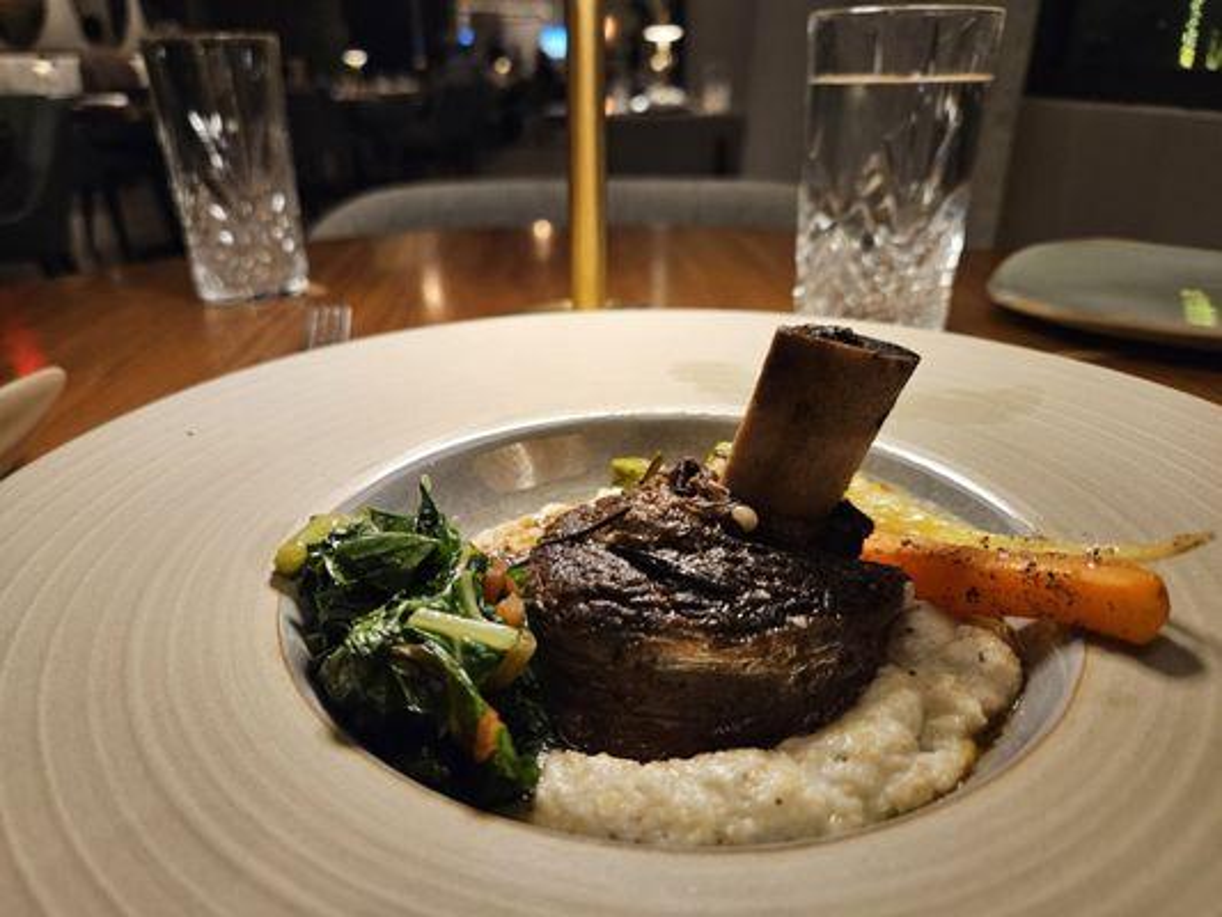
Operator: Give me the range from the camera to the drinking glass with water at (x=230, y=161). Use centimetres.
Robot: 66.3 centimetres
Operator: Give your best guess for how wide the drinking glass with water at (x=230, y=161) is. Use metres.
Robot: 0.063 metres
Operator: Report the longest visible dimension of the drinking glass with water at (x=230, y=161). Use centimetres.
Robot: 14.1 centimetres
